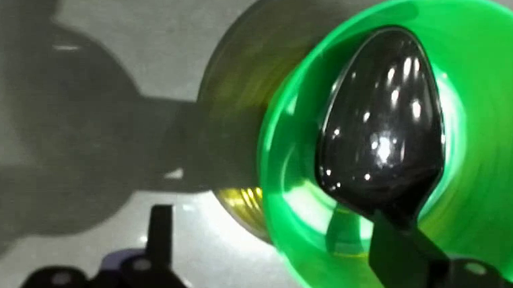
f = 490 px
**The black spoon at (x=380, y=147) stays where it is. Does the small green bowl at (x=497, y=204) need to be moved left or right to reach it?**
left

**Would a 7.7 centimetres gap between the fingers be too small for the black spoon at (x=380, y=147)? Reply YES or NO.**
NO

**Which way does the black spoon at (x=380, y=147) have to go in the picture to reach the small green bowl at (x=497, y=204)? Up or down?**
down

